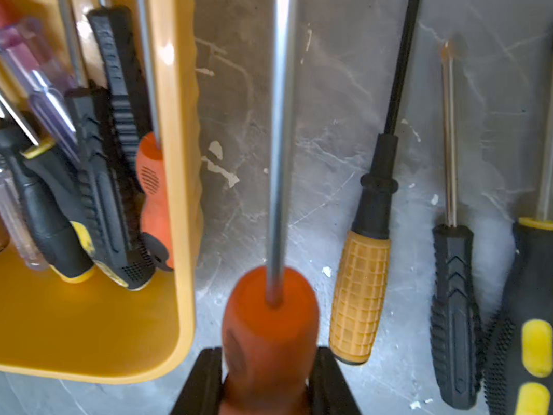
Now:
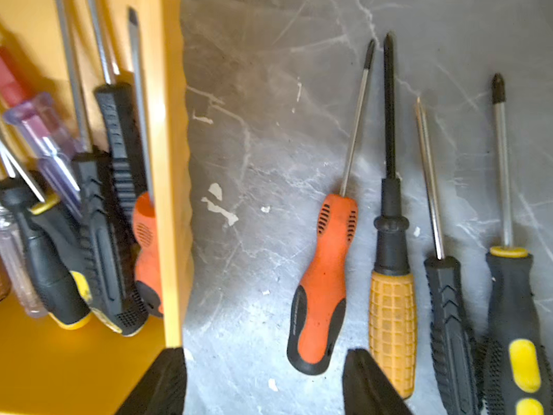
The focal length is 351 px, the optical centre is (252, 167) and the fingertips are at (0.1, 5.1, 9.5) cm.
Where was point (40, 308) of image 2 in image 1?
[40, 260]
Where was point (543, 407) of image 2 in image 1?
[551, 394]
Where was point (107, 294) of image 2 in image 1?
[111, 245]
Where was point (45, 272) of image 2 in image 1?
[44, 222]
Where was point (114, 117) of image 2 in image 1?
[111, 46]
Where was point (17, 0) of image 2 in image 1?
out of view
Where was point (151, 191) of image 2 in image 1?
[157, 131]
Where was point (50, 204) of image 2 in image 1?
[44, 147]
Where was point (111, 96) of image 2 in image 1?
[107, 20]
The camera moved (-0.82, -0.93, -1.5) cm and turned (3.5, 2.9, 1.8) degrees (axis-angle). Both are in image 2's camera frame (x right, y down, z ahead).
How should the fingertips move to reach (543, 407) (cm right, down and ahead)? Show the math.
Same point in image 1: (551, 394)
Lens distortion: small, but non-square pixels can throw off triangulation
Depth by eye ≈ 14.5 cm
Right of the camera ≈ 12.1 cm
Down from the camera ≈ 9.3 cm
Offset = (right, down, depth) - fingertips = (12.1, 9.3, 14.5) - (0.1, 5.1, 9.5) = (12.0, 4.2, 5.0) cm
Between the fingers? no
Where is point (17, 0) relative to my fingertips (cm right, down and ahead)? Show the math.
Same point in image 1: out of view, so can't triangulate
Depth by eye ≈ 16.1 cm
Right of the camera ≈ -10.9 cm
Down from the camera ≈ -7.2 cm
Offset = (right, down, depth) - fingertips = (-10.9, -7.2, 16.1) - (0.1, 5.1, 9.5) = (-11.0, -12.3, 6.6) cm
Between the fingers? no
